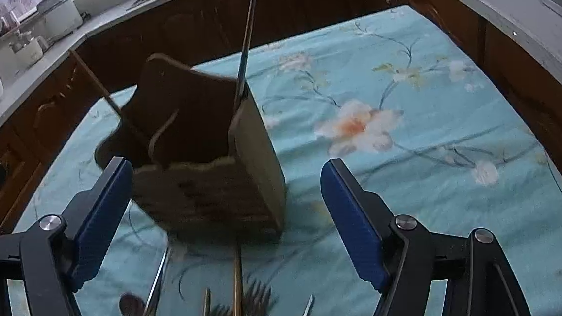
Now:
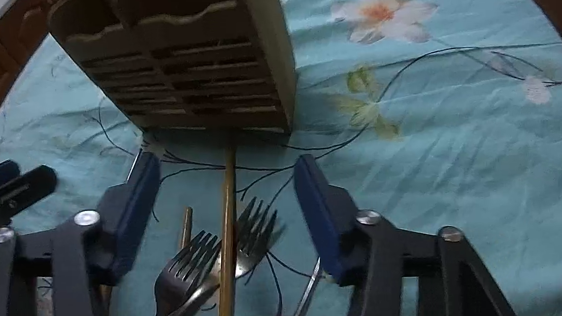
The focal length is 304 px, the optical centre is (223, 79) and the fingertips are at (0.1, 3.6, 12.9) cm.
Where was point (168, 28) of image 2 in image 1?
[190, 173]
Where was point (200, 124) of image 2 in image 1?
[213, 227]
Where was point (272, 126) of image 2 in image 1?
[267, 228]
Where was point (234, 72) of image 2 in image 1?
[236, 197]
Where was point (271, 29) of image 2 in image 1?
[262, 169]
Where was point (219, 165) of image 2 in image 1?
[229, 257]
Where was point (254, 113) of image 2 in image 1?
[253, 221]
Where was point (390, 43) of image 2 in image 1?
[361, 155]
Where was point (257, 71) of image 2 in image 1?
[253, 196]
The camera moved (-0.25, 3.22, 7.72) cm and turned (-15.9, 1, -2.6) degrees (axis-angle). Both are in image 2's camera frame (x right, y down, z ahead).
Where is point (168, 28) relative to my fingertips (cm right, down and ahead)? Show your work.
In image 1: (190, 173)
Lens distortion: too large to triangulate
Depth by eye ≈ 15.4 cm
Right of the camera = (x - centre x) * depth / focal length = (168 - 223) * 15.4 / 304 = -2.8 cm
Down from the camera = (y - centre y) * depth / focal length = (28 - 79) * 15.4 / 304 = -2.6 cm
Offset = (right, down, depth) - fingertips = (-2.8, -2.6, 15.4) - (0.1, 3.6, 12.9) = (-2.9, -6.2, 2.5) cm
Is that point where the fingertips would close? no
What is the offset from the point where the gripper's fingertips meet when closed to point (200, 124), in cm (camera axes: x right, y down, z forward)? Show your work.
In image 1: (213, 227)
Lens distortion: too large to triangulate
Depth by eye ≈ 22.2 cm
Right of the camera = (x - centre x) * depth / focal length = (200 - 223) * 22.2 / 304 = -1.7 cm
Down from the camera = (y - centre y) * depth / focal length = (124 - 79) * 22.2 / 304 = 3.3 cm
Offset = (right, down, depth) - fingertips = (-1.7, 3.3, 22.2) - (0.1, 3.6, 12.9) = (-1.8, -0.3, 9.3) cm
Is that point where the fingertips would close? no
